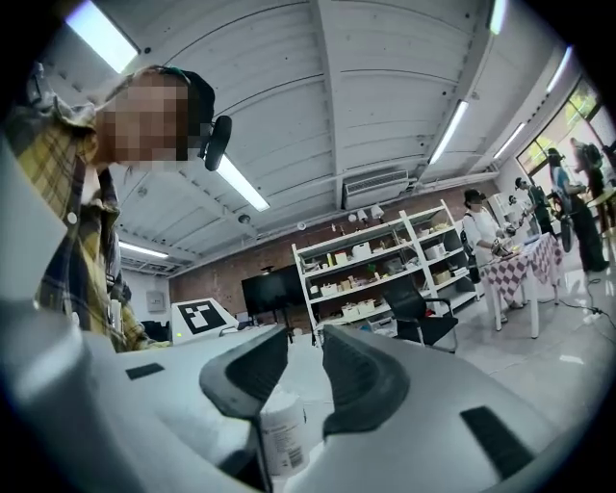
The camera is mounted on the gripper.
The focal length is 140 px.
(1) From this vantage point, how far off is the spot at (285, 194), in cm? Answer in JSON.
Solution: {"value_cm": 235.0}
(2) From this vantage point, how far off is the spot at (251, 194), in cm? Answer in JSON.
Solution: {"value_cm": 176.4}
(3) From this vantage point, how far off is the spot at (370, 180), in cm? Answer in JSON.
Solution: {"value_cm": 229.6}
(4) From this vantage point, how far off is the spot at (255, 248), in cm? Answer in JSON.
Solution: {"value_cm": 328.5}
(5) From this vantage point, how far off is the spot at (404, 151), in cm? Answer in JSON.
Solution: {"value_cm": 200.6}
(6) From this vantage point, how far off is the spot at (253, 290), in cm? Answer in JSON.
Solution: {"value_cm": 259.3}
